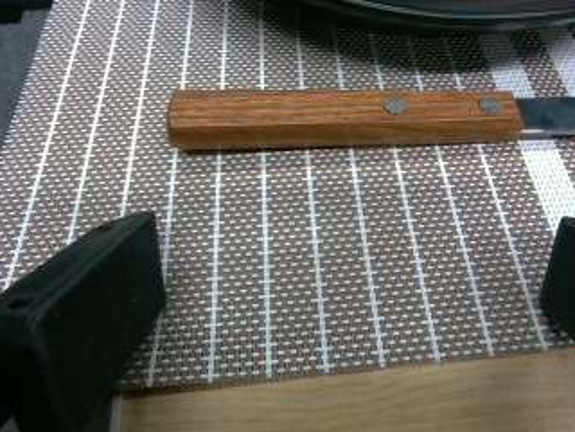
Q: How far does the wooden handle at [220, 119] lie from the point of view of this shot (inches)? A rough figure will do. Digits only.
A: 4
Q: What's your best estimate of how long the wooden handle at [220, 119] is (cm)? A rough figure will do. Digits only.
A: 10
